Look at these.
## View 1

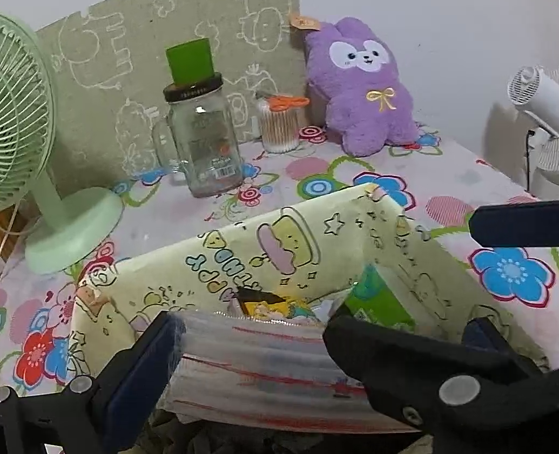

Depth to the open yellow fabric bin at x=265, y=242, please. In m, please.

Roughly 0.196 m.

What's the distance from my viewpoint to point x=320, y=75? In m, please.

About 0.424 m from the camera.

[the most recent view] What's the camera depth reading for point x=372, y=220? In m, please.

Roughly 0.203 m from the viewpoint.

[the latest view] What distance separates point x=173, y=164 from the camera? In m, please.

Close to 0.478 m.

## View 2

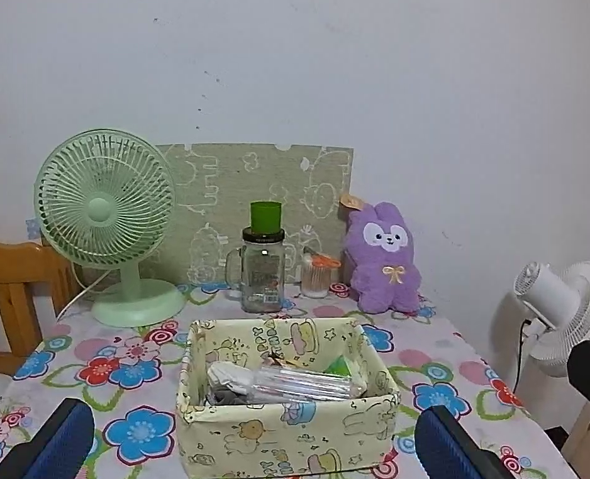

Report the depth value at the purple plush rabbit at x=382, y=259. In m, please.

It's about 0.695 m away.

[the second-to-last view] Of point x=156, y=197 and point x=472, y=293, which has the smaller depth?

Point x=472, y=293 is closer to the camera.

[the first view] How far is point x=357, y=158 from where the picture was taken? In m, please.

About 0.427 m.

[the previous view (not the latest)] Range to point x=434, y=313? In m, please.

The camera is 0.155 m from point x=434, y=313.

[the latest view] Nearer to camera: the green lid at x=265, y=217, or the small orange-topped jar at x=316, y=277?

It looks like the green lid is nearer.

